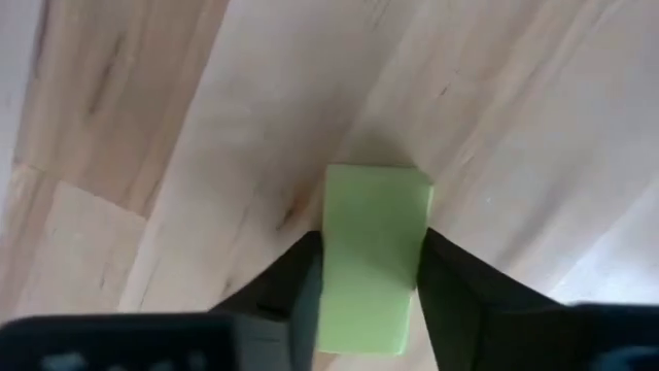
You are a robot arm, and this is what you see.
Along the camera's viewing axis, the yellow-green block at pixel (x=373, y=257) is 0.095 m out.
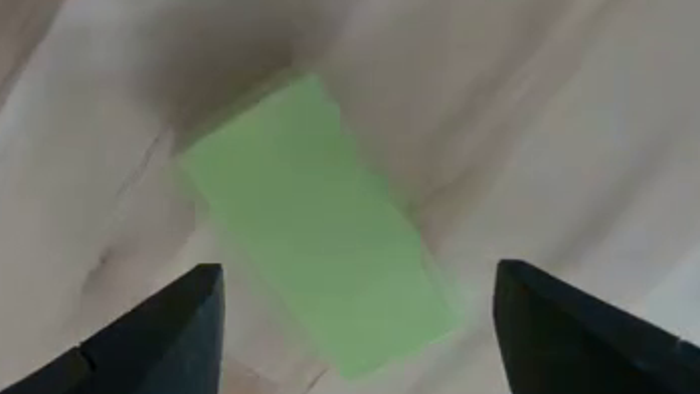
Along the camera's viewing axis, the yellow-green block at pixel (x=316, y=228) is 0.123 m out.
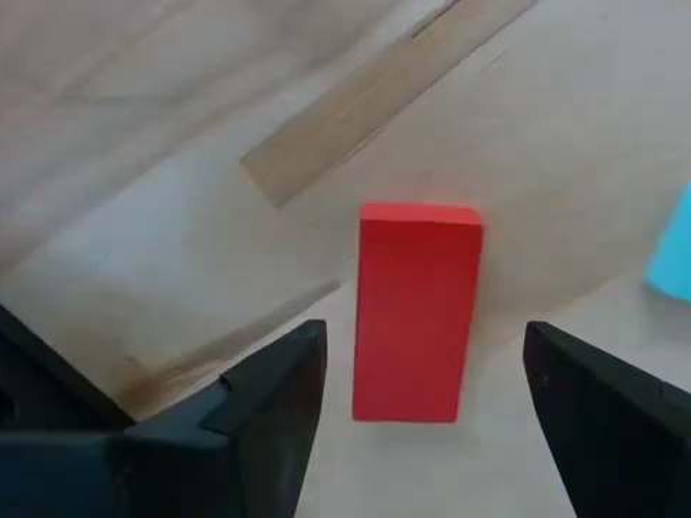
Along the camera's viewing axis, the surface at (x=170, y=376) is 0.149 m out.
